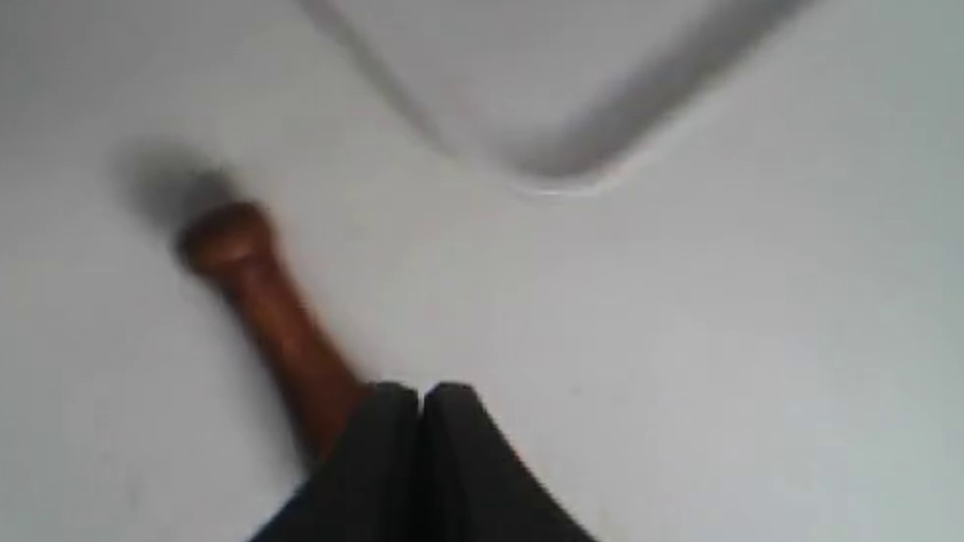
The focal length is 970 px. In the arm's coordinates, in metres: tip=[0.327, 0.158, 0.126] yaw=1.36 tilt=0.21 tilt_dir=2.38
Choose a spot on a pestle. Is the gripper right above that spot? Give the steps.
Pestle: at (267, 309)
Where the gripper would land: (348, 274)
Gap right in the picture ~ -0.020 m
Gap up in the picture ~ -0.007 m
Picture right, in the arm's axes = (cos(yaw), sin(yaw)) = (cos(1.36), sin(1.36)) = (0.209, 0.978)
Picture up, in the arm's axes = (-sin(yaw), cos(yaw)) = (-0.978, 0.209)
Move = gap right * picture right + gap up * picture up = -0.020 * (0.209, 0.978) + (-0.007) * (-0.978, 0.209) = (0.003, -0.021) m
Goal = tip + move = (0.327, 0.158) + (0.003, -0.021) = (0.330, 0.137) m
Distance to move = sqrt(0.003**2 + (-0.021)**2) = 0.021 m
Lined up (within 0.02 m)? 0.021 >= 0.02, so no
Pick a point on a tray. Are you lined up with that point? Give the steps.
Tray: at (566, 163)
Where the gripper would land: (348, 274)
Gap right in the picture ~ 0.056 m
Gap up in the picture ~ 0.029 m
Picture right, in the arm's axes = (cos(yaw), sin(yaw)) = (cos(1.36), sin(1.36)) = (0.209, 0.978)
Picture up, in the arm's axes = (-sin(yaw), cos(yaw)) = (-0.978, 0.209)
Move = gap right * picture right + gap up * picture up = 0.056 * (0.209, 0.978) + 0.029 * (-0.978, 0.209) = (-0.017, 0.061) m
Goal = tip + move = (0.327, 0.158) + (-0.017, 0.061) = (0.310, 0.219) m
Distance to move = sqrt((-0.017)**2 + 0.061**2) = 0.063 m
Lined up (within 0.02 m)? 0.063 >= 0.02, so no
